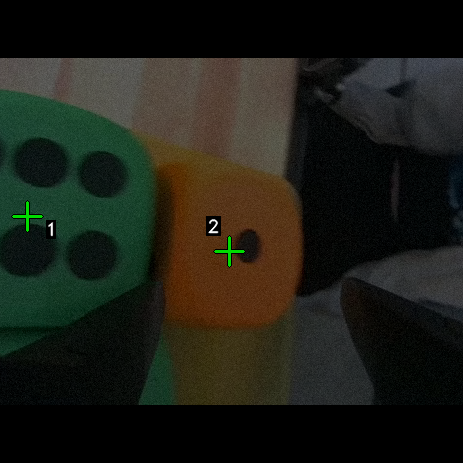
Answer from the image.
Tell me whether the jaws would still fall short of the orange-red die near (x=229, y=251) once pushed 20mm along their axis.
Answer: Yes.
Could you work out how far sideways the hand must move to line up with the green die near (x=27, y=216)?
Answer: 73mm left.
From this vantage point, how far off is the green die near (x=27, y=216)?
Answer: Roughly 97mm.
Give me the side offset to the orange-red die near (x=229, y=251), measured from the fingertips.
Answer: 9mm left.
